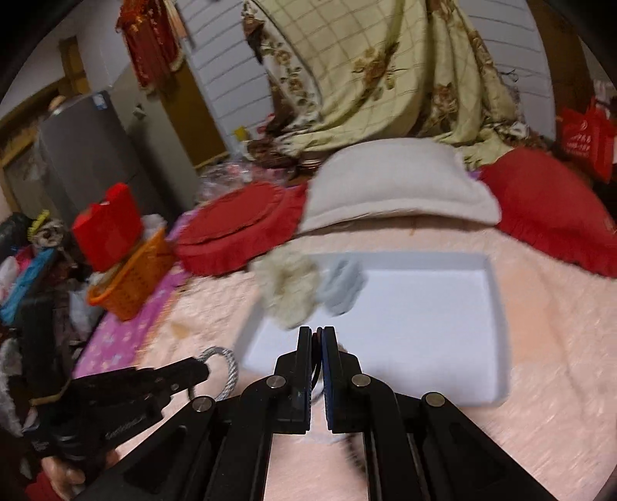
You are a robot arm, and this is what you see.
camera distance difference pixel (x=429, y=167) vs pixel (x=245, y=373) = 6.5cm
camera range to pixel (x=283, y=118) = 85.8cm
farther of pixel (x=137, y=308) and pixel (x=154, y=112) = pixel (x=154, y=112)
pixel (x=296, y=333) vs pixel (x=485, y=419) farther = pixel (x=296, y=333)
